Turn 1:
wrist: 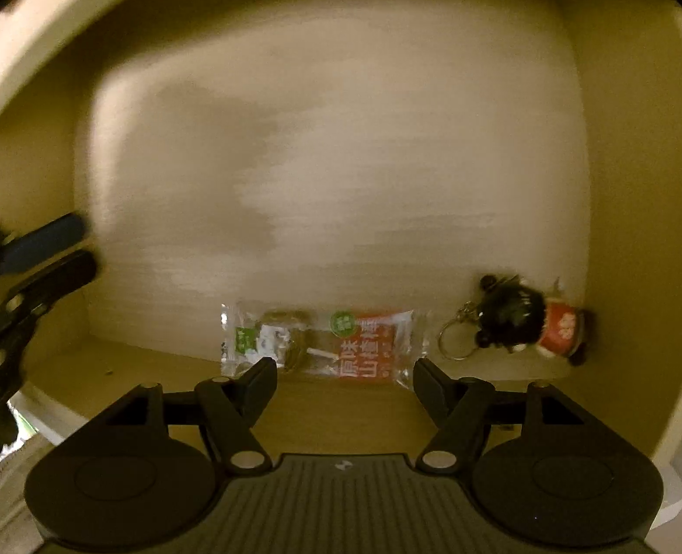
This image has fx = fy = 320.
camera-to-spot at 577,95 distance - 0.113m
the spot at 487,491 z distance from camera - 0.044m
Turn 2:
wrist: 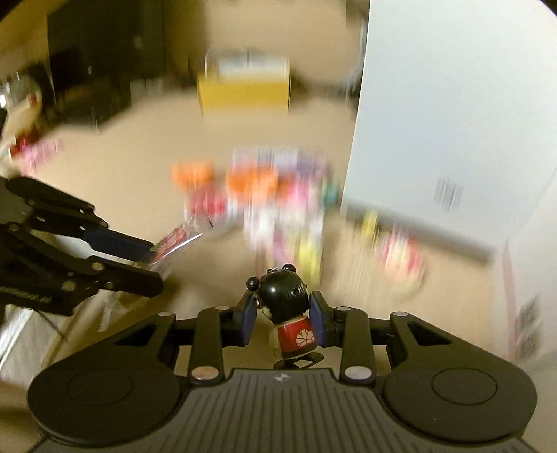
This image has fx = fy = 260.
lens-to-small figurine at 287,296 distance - 0.122m
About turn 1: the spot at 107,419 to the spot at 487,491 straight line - 0.085m
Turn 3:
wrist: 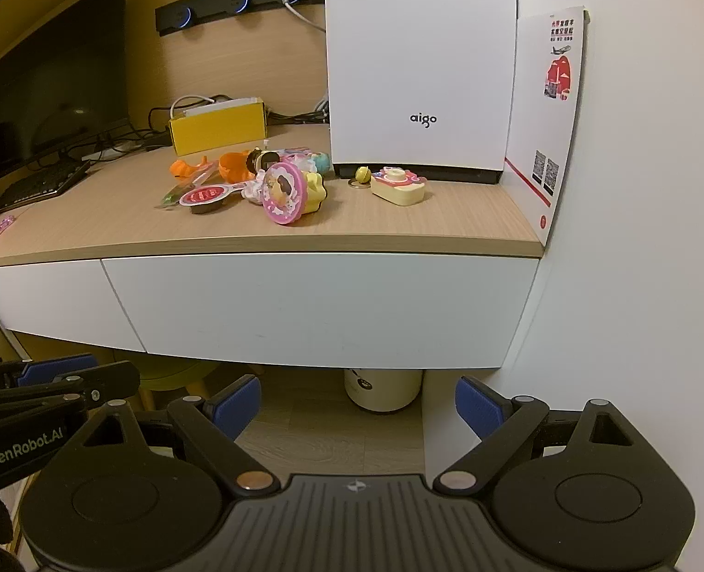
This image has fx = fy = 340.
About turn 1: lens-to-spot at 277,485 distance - 0.048m
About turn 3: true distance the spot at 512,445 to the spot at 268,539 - 0.053m
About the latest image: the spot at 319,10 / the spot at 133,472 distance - 0.926m
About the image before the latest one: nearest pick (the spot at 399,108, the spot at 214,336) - the spot at 214,336
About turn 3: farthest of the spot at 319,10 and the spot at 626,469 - the spot at 319,10
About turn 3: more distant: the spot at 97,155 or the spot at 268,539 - the spot at 97,155
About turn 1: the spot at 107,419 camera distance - 0.060m
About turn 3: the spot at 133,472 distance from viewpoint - 0.049m
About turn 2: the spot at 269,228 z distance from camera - 0.250m
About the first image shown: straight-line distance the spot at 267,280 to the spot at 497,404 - 0.124m
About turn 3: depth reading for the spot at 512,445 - 0.064m
